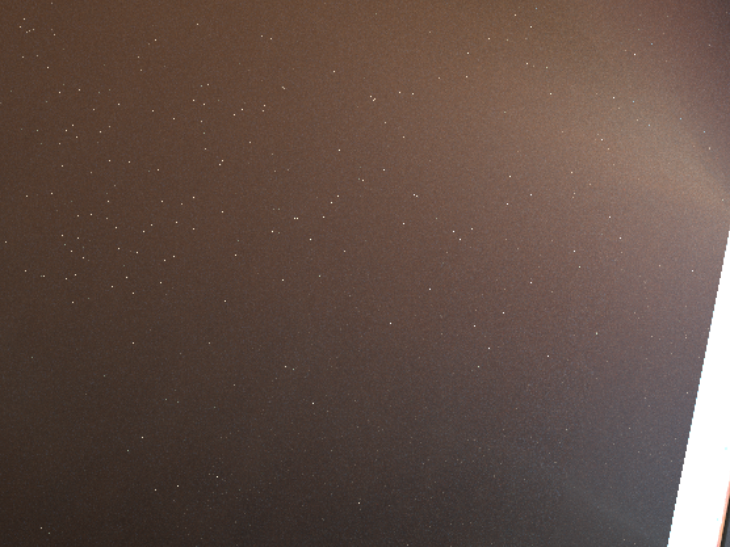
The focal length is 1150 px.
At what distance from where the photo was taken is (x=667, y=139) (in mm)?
3609

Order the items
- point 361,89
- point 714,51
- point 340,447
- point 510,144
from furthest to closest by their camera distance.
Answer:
point 714,51 → point 510,144 → point 340,447 → point 361,89

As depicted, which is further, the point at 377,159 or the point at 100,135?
the point at 377,159

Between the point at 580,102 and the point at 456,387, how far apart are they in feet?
2.68

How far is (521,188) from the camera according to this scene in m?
2.58

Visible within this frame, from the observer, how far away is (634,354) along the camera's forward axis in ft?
12.3

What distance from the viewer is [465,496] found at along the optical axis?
2649 millimetres

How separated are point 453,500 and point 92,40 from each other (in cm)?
157

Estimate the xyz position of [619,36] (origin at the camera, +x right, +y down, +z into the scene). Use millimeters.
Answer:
(666, -619, 2939)

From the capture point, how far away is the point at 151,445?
1.59 metres

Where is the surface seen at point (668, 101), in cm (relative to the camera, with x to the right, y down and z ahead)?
(95, -53, 350)

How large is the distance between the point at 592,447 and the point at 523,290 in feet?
3.18

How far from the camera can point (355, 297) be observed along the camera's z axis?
6.55 ft

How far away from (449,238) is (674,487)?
9.02 ft

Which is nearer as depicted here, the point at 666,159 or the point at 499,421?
the point at 499,421

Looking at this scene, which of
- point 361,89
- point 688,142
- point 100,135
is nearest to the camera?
point 100,135

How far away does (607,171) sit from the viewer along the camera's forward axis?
3111 millimetres

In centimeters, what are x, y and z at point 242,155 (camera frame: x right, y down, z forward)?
(-17, -17, 162)

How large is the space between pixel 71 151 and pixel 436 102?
927mm

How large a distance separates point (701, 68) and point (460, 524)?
175cm

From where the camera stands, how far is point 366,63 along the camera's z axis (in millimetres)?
1860

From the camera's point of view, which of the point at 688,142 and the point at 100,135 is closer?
the point at 100,135

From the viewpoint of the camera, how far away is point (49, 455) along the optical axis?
142cm
